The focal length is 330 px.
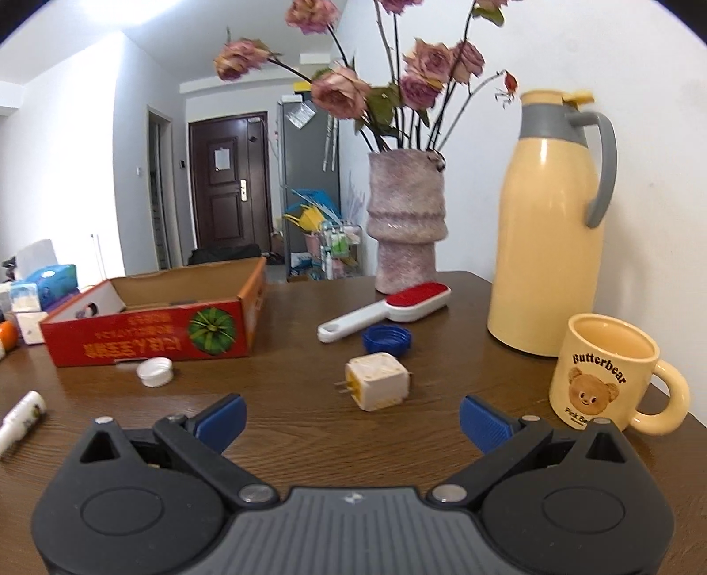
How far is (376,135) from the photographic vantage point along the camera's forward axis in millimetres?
437

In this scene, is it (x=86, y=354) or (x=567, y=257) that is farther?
(x=86, y=354)

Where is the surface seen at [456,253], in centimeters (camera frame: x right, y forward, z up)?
(28.8, 89.9, 18.6)

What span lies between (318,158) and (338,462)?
298.7 cm

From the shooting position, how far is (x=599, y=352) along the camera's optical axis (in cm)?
19.8

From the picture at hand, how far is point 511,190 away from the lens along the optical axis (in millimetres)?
323

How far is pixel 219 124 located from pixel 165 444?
16.343ft

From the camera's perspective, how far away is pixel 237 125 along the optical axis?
3831 millimetres

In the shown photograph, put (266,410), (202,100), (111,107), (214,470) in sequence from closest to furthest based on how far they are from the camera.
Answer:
1. (214,470)
2. (266,410)
3. (111,107)
4. (202,100)

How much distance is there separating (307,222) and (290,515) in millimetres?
2683

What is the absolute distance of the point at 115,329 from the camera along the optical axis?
32.1 centimetres

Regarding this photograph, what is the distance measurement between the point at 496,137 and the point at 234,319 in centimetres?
67.2

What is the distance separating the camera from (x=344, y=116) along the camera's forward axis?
34.7 centimetres

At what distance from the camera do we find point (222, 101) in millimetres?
3595

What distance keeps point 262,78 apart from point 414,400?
474.5cm

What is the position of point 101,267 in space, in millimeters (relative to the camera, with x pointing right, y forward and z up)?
(-2202, 2203, 443)

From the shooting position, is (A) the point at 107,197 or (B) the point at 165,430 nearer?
(B) the point at 165,430

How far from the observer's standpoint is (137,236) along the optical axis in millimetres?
2569

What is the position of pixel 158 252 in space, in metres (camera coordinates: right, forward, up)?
(-2.227, 3.193, 0.752)

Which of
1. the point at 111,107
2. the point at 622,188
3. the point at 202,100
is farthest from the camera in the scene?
the point at 202,100

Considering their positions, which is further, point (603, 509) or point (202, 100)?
point (202, 100)

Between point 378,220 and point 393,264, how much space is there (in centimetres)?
7.5

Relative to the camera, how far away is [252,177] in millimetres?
4173
